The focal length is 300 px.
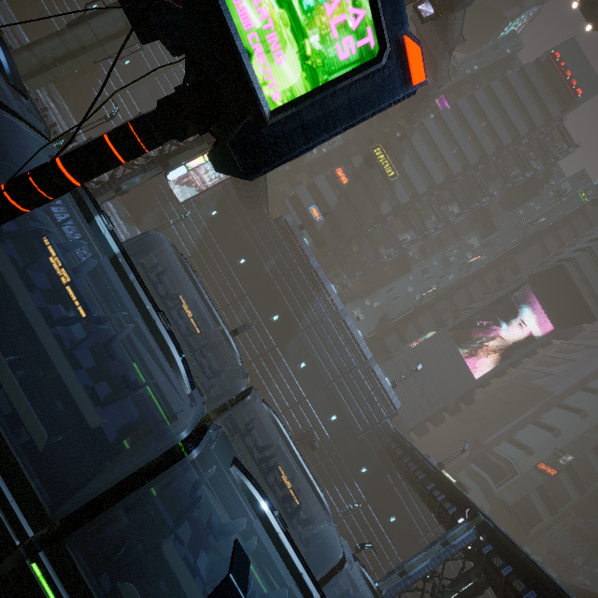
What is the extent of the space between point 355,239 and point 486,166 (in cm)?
2425

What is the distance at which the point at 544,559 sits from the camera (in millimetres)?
53906

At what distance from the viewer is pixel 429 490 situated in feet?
70.3

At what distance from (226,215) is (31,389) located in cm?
2538

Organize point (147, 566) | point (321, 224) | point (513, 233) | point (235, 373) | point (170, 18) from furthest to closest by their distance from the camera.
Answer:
point (513, 233), point (321, 224), point (235, 373), point (147, 566), point (170, 18)

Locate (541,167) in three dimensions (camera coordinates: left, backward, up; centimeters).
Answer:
(-3609, -4450, 1954)

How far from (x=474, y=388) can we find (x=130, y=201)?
172 feet

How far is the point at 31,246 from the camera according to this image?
7402 millimetres

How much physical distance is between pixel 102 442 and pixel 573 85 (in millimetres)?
67413

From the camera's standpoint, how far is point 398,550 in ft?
98.3

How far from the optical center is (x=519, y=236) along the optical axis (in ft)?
151

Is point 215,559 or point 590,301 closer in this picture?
point 215,559

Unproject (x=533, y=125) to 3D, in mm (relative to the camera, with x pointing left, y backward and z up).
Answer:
(-34566, -44156, 25597)

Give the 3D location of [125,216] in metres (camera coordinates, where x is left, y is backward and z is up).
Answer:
(16.21, -27.97, 7.74)

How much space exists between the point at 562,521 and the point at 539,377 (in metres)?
27.4

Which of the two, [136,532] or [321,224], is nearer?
[136,532]

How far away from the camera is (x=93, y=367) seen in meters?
7.28

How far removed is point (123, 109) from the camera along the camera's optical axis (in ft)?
98.4

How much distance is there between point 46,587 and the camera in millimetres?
5441

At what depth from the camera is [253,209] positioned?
2972 centimetres

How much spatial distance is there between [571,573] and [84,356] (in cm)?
8034

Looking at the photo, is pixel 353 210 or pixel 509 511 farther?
pixel 509 511

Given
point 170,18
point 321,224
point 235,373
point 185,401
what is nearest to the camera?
point 170,18
